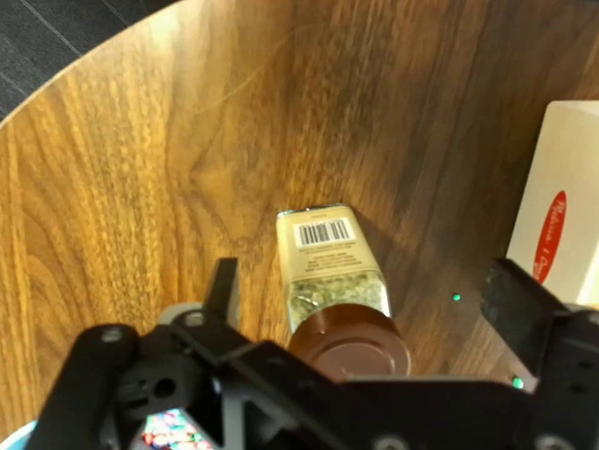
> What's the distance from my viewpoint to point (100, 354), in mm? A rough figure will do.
It's 97 mm away.
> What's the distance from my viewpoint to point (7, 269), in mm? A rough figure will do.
It's 257 mm away.
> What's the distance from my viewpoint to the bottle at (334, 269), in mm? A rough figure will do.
It's 195 mm away.
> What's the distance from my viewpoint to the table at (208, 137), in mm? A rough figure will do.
It's 234 mm away.
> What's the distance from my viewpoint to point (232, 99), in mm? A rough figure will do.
It's 227 mm away.
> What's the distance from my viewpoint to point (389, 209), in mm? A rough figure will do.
It's 263 mm away.
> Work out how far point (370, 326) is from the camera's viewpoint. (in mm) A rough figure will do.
About 165 mm.
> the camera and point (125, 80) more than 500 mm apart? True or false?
False
